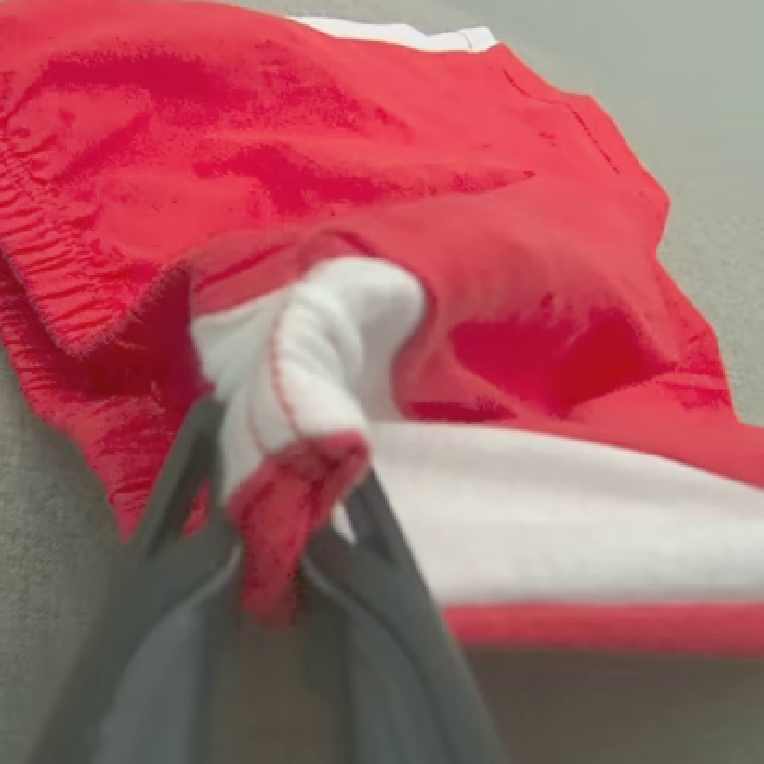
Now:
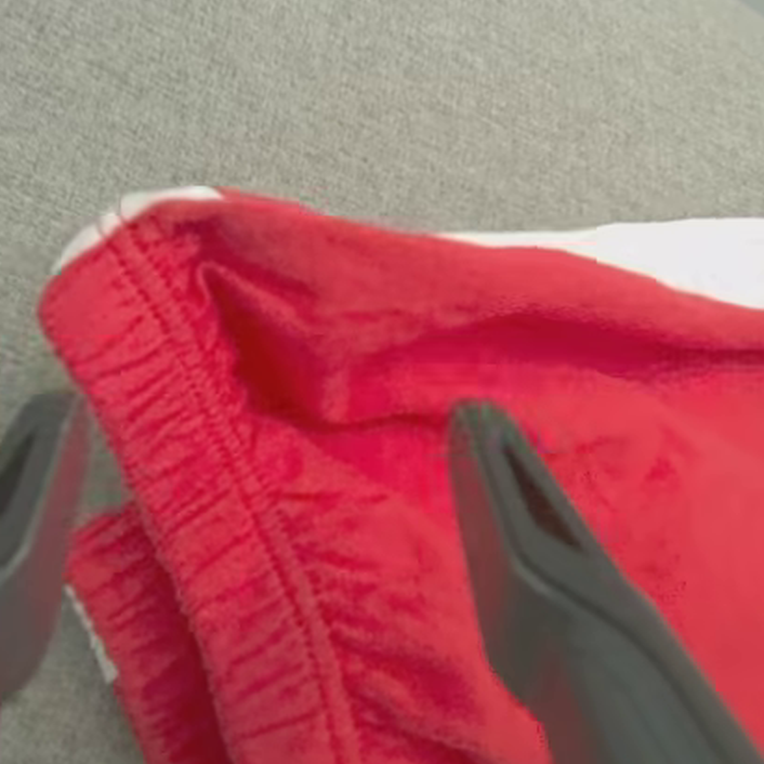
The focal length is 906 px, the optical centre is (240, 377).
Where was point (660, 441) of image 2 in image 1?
[277, 49]
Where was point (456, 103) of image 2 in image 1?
out of view
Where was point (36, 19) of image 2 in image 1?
out of view
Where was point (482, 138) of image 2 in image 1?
out of view
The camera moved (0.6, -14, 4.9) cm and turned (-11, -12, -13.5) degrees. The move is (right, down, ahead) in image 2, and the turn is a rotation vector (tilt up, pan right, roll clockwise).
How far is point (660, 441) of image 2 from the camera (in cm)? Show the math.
In image 1: (277, 49)
Lens distortion: small
With the camera's turn undone = (277, 49) rotated by (11, 12, 13.5) degrees = (594, -139)
Parallax in y = -139 - 441 = -580 px
Pixels from centre = -139 - 377 = -516 px
Depth = (focal length * move down - pixels from centre * move ahead) / parallax = (906 * (-14) - (-516) * 4.9) / (-580) = (-12684 - (-2528.4)) / (-580) = -10155.6 / (-580) = 17.5 cm
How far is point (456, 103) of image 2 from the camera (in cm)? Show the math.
In image 1: out of view, so can't triangulate
Depth ~ 24.5 cm
